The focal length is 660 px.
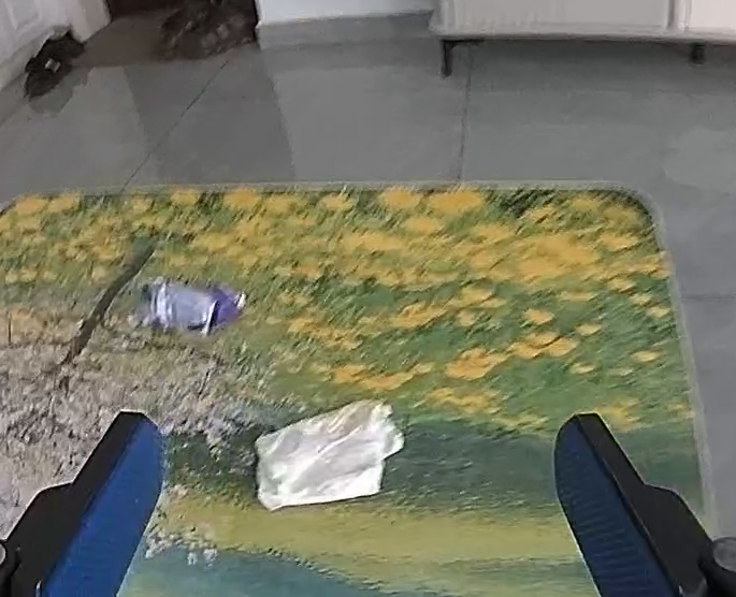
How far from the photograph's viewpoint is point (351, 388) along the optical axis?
0.372m

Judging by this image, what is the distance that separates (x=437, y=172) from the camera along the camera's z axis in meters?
1.386

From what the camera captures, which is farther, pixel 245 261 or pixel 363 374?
pixel 245 261

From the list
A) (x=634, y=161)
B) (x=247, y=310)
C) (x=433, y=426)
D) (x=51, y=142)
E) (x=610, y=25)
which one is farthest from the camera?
(x=51, y=142)

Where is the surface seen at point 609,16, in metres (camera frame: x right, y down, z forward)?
(0.627, -0.716, 1.512)

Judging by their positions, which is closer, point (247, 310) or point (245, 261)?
point (247, 310)

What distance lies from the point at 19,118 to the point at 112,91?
0.367m

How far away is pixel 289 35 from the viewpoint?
6.636 ft

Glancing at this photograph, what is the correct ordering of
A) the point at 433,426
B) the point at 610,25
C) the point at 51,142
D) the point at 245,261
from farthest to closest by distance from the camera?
1. the point at 51,142
2. the point at 610,25
3. the point at 245,261
4. the point at 433,426

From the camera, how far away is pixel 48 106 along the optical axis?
2.047 metres

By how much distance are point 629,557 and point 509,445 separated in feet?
0.819

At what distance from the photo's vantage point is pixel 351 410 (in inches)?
13.81

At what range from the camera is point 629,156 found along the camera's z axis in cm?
133.8

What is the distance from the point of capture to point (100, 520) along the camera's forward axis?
87 millimetres

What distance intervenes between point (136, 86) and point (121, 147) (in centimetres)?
44.3

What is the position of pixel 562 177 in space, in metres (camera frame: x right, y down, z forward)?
(0.400, -0.244, 1.305)

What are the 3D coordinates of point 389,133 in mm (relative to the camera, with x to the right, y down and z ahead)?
(51, -388, 1529)

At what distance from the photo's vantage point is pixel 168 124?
1754 millimetres

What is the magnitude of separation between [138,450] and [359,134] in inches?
59.12

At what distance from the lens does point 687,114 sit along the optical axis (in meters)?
1.452

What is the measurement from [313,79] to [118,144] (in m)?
0.584

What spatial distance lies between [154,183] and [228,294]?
47.75 inches

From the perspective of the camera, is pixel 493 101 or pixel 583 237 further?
pixel 493 101
